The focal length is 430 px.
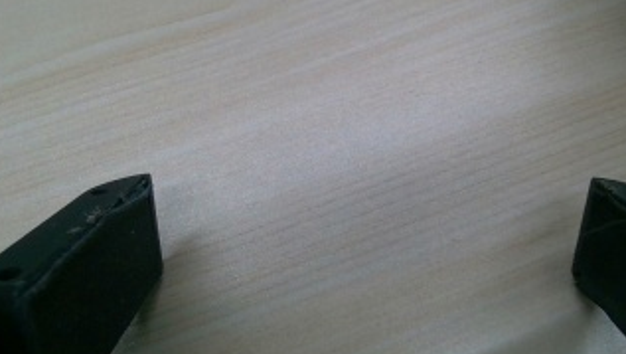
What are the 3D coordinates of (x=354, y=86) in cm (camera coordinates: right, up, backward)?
(1.1, 2.5, -11.6)

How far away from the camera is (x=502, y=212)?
9.9cm

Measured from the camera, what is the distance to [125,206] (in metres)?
0.076

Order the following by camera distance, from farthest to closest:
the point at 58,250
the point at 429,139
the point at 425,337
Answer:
the point at 429,139 > the point at 425,337 > the point at 58,250

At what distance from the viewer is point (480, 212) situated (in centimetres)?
9.9

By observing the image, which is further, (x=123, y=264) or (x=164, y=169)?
(x=164, y=169)

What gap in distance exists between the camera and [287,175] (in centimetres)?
10.5

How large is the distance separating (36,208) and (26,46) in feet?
0.175

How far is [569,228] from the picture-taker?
0.096 m

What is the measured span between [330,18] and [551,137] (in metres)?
0.070

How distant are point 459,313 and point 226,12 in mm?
105

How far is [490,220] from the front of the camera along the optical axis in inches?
3.86

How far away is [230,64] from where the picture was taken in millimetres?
121

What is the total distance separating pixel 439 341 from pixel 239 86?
0.080 m

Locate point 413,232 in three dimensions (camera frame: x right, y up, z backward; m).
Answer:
(0.023, -0.013, -0.098)

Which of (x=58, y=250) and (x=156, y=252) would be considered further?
(x=156, y=252)

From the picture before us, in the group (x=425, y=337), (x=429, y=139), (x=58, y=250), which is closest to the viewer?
(x=58, y=250)

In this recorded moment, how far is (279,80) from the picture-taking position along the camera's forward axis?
0.118 metres

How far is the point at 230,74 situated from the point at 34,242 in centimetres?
6.9

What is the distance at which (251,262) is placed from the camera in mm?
96

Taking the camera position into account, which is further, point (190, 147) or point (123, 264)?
point (190, 147)

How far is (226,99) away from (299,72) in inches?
0.84

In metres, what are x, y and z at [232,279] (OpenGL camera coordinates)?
(-0.018, -0.022, -0.095)
